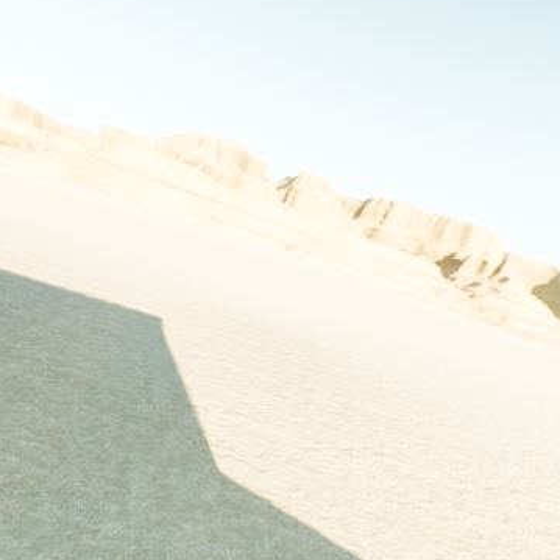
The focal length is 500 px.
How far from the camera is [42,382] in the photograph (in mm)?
9779

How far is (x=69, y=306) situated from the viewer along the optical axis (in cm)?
1516

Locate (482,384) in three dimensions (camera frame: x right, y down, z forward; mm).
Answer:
(10645, 5369, 27166)

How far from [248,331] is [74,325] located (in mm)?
7943

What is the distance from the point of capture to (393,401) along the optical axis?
17468 mm

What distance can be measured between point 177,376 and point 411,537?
20.5 ft

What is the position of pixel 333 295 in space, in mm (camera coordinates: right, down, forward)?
(4964, 1303, 47480)

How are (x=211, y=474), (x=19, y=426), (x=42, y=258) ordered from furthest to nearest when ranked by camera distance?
(x=42, y=258) → (x=211, y=474) → (x=19, y=426)

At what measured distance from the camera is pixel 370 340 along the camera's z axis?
28.6 m

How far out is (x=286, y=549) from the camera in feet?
24.7

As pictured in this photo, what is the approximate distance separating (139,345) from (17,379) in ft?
14.7

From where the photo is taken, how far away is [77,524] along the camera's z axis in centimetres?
649

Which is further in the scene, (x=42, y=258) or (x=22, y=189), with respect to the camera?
(x=22, y=189)

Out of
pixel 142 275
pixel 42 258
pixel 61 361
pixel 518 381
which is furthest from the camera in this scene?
pixel 518 381

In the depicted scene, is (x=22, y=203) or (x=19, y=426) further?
(x=22, y=203)

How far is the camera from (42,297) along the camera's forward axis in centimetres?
1514

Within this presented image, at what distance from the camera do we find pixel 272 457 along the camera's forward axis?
33.3ft

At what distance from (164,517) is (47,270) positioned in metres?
13.8

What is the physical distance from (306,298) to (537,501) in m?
25.5

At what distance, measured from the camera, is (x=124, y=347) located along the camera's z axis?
13345 mm

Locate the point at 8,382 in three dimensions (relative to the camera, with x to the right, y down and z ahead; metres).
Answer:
(-4.96, 1.84, 9.30)

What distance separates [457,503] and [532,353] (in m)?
57.7

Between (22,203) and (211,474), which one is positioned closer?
(211,474)
